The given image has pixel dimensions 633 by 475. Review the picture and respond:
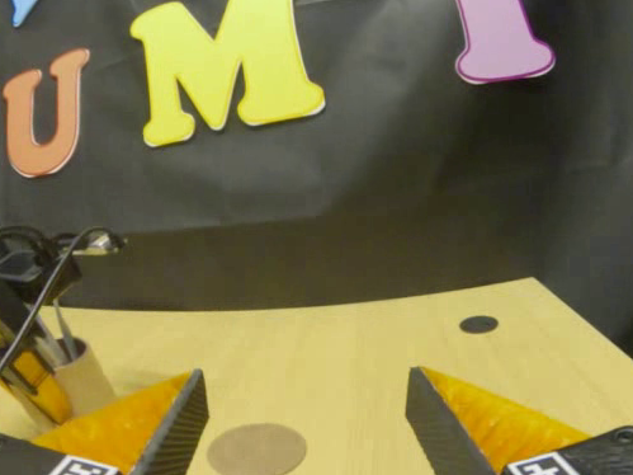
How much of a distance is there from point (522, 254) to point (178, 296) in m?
0.635

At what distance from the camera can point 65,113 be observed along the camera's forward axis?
74.9cm

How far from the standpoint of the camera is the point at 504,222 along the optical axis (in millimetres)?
607

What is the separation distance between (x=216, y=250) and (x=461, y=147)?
1.526 feet

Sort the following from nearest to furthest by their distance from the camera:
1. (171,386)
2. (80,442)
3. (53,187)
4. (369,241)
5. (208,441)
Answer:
1. (80,442)
2. (171,386)
3. (208,441)
4. (369,241)
5. (53,187)

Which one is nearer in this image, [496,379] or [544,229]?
[496,379]

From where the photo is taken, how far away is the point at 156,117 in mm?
702

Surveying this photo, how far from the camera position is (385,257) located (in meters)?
0.665

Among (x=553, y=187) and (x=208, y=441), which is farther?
(x=553, y=187)

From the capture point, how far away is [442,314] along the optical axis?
58.6 centimetres

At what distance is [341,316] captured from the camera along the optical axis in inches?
25.22

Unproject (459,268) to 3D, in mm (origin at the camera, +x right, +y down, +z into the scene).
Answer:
(237, 62, 645)

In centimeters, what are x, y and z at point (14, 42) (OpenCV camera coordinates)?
(-82.3, -56.8, 75.1)

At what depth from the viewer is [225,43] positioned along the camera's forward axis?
64.1 centimetres

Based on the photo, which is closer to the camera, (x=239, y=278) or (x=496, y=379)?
(x=496, y=379)

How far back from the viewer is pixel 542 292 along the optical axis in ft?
1.870

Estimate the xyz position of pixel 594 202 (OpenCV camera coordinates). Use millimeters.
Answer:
(453, -52, 552)

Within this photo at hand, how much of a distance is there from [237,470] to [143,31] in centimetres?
84.3

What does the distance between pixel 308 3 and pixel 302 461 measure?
73.5 centimetres

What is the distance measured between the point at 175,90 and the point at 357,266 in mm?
491

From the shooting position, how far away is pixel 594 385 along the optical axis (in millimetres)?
329

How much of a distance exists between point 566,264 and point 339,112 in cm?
48.0

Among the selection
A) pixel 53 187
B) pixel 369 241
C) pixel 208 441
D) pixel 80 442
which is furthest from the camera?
pixel 53 187
